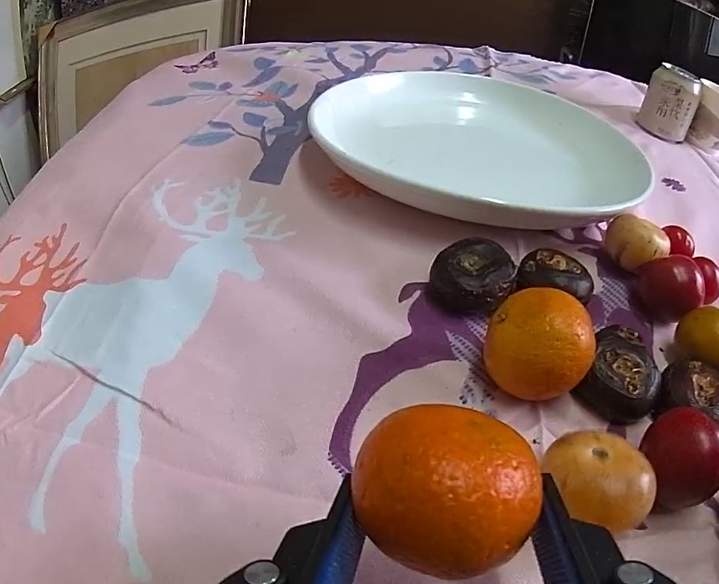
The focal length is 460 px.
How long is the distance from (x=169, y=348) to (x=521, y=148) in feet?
0.99

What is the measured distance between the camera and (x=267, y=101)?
1.396 feet

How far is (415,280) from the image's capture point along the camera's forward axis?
0.779 ft

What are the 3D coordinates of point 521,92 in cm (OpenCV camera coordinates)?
(14.5, -19.8, 40.0)

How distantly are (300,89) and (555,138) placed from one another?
25.3cm

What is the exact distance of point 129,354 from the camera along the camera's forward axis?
0.644 feet

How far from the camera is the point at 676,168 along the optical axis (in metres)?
0.38

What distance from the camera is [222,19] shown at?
1.01 metres

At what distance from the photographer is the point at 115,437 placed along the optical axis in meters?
0.17

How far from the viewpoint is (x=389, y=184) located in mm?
247

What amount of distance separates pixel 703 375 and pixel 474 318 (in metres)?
0.12

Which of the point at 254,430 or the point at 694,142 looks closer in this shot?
the point at 254,430

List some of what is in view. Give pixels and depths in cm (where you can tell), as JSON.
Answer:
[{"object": "white plate", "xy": [604, 197]}, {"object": "red fruit", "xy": [685, 457], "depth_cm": 12.9}, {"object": "orange", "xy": [448, 491], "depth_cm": 8.3}, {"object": "tabletop", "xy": [153, 344], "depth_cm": 20.1}]

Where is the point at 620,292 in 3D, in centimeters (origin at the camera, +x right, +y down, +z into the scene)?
(14.8, -0.4, 23.7)

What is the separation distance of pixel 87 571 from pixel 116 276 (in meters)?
0.16

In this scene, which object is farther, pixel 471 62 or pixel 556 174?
pixel 471 62

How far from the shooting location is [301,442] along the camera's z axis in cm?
16.9

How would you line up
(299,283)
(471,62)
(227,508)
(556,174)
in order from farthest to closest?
1. (471,62)
2. (556,174)
3. (299,283)
4. (227,508)
